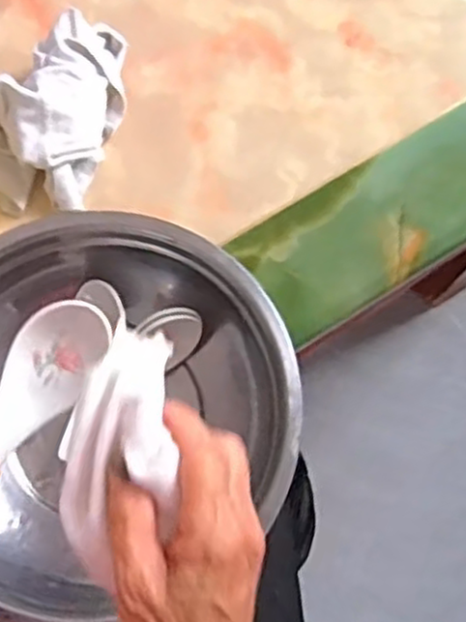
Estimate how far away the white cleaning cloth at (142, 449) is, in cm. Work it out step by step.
Edges: (120, 330), (113, 589)
Real size: about 11.9 cm
Size in pixels = sqrt((120 - 113)^2 + (589 - 330)^2) = 259 px
Focal length: about 750 px
Depth = focal length * real size / size in pixels = 750 * 11.9 / 259 = 34.5 cm
